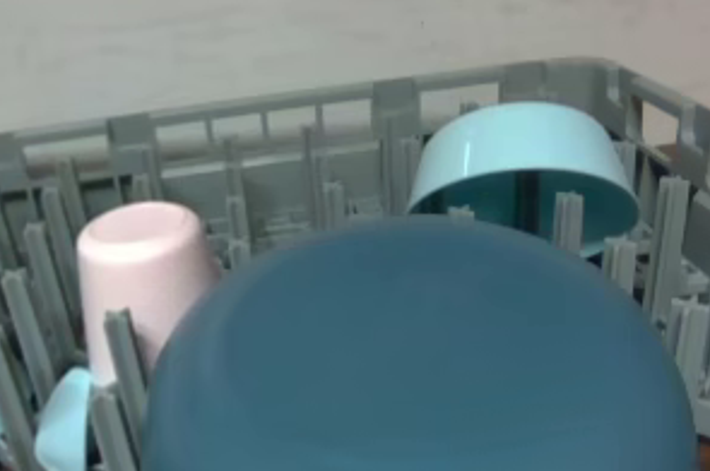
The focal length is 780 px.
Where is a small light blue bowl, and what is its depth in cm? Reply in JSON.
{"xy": [523, 152], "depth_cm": 36.2}
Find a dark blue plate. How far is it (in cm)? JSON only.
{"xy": [422, 438], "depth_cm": 22.1}
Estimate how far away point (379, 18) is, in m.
0.575
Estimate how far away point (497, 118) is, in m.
0.380
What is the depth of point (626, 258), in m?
0.390
